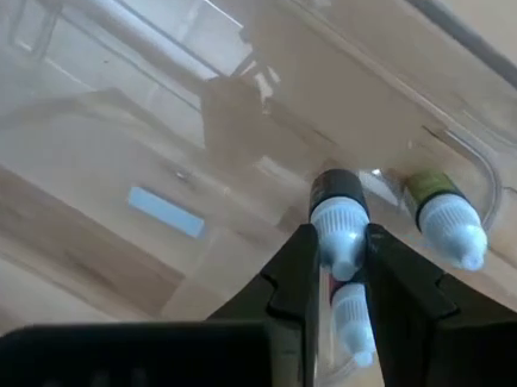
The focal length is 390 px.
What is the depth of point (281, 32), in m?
0.136
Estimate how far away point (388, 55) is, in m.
0.137
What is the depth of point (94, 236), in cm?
16.8
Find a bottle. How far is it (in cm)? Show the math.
Position in the image: (447, 218)
Opposite edges: (423, 234), (472, 207)
Size in pixels = sqrt((472 - 423)^2 + (234 - 207)^2) = 56 px
Physical size ≈ 1.7 cm
Depth = focal length * physical size / size in pixels = 390 * 1.7 / 56 = 11.8 cm
